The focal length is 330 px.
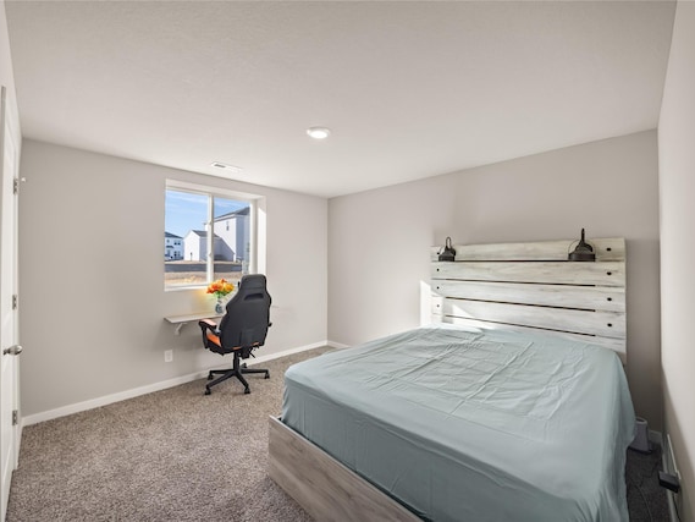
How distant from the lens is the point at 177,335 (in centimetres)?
359

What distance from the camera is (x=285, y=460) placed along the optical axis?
1915mm

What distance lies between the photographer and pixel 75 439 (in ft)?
8.25

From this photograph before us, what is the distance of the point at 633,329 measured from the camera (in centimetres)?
263

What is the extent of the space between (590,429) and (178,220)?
402 cm

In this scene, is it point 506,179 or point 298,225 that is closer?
point 506,179

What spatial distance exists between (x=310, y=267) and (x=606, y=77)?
3.87 m

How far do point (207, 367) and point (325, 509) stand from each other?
267 cm

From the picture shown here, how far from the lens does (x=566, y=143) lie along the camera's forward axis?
113 inches

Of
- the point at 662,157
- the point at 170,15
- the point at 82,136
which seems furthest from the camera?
the point at 82,136

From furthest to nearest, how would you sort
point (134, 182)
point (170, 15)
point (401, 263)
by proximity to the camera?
point (401, 263) > point (134, 182) > point (170, 15)

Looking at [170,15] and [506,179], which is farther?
[506,179]

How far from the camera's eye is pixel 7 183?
6.02 ft

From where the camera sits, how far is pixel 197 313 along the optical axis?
3743 mm

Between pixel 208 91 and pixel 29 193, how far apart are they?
6.53 ft

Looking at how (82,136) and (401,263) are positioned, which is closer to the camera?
(82,136)

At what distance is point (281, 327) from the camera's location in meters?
4.58

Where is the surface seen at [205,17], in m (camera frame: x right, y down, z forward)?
(-0.61, -1.05, 1.43)

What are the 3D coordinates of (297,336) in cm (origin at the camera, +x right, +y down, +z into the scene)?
(-72, 109, 477)

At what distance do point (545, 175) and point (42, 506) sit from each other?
4.34m

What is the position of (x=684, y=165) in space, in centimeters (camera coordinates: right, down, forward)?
(140, -39, 137)

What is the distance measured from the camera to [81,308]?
2.99 m

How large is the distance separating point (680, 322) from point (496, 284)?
68.8 inches
